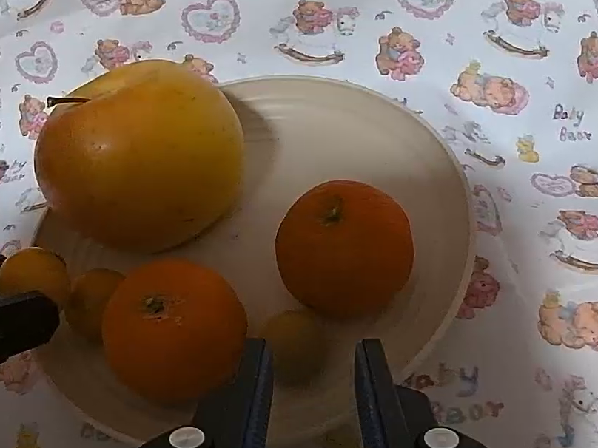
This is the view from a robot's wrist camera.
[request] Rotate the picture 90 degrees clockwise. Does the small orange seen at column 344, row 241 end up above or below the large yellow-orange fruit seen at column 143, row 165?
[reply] below
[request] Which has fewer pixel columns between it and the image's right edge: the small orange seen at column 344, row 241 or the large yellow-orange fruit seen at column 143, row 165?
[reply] the small orange
